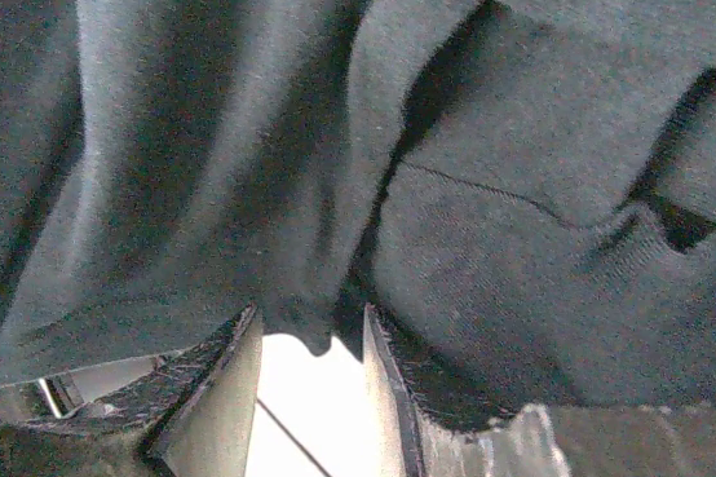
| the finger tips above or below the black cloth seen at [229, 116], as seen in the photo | Below |
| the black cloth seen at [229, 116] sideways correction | Left 1.8 centimetres |
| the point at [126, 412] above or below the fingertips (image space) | Below |
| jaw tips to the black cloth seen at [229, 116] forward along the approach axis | 1.8 centimetres |
